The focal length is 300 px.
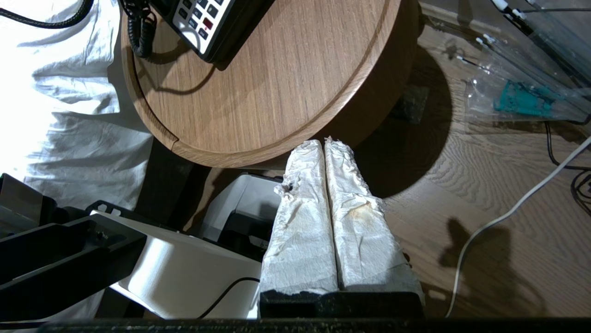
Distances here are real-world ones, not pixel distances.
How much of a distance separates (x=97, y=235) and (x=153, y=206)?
2.065ft

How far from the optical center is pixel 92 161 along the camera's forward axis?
0.671m

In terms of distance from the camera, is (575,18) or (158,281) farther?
(575,18)

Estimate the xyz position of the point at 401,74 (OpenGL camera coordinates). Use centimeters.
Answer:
(12.1, 10.9, -34.8)

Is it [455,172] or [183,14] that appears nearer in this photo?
[183,14]

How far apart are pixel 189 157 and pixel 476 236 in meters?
0.738

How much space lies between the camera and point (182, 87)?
398mm

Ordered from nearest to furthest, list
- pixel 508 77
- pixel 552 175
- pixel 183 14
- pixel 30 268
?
pixel 30 268 < pixel 183 14 < pixel 508 77 < pixel 552 175

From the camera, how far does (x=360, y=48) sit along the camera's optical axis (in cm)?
29.4

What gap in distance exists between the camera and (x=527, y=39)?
536 millimetres

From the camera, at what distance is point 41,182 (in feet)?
2.056

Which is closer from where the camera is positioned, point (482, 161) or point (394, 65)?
point (394, 65)

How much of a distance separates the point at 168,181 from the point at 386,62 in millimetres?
822

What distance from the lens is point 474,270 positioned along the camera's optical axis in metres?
0.769

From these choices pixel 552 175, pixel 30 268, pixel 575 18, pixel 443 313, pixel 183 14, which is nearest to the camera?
pixel 30 268

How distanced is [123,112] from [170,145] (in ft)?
1.226

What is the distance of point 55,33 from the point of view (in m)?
0.526

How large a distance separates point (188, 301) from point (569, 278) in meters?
0.836

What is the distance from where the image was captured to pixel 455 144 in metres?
0.786

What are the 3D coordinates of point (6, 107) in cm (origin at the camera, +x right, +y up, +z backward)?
(-60.8, 12.5, -60.9)

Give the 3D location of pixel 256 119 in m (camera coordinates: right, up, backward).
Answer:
(-0.048, 0.057, -0.346)

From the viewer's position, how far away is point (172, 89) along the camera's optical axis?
0.406 meters

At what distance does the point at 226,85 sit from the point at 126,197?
22.41 inches
